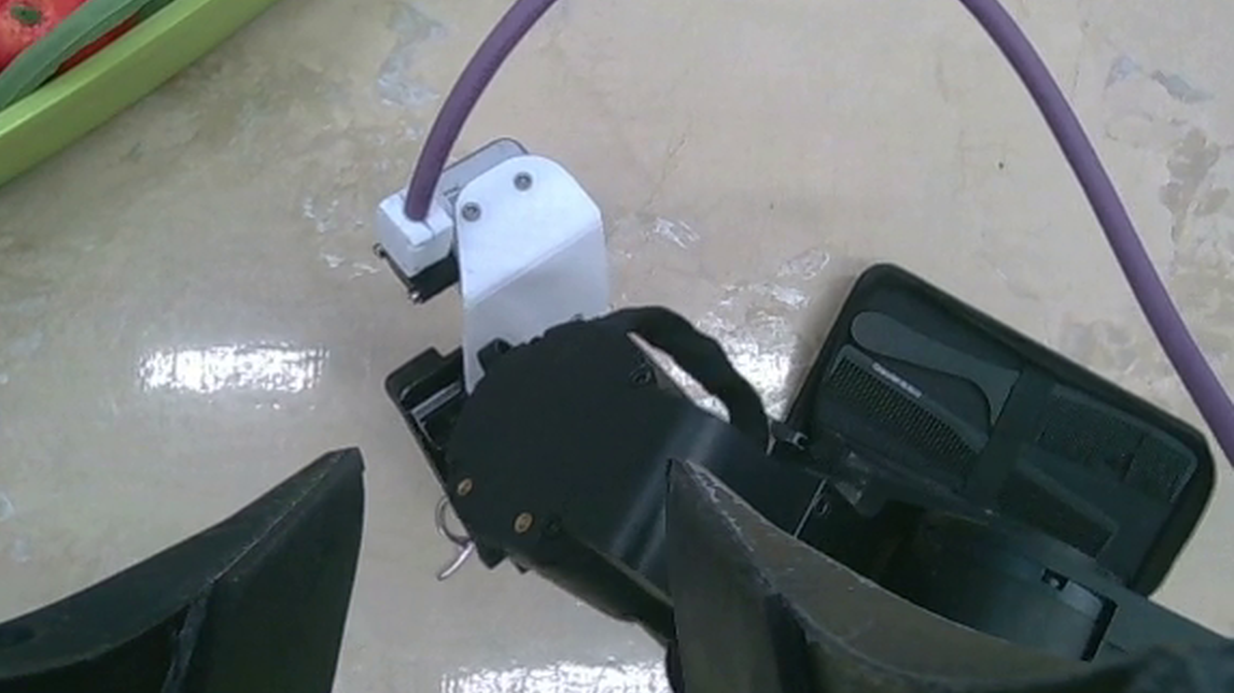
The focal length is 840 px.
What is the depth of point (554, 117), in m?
0.445
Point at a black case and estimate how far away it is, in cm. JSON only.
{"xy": [924, 394], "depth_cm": 43.7}
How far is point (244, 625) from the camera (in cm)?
9.2
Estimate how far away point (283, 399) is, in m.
0.404
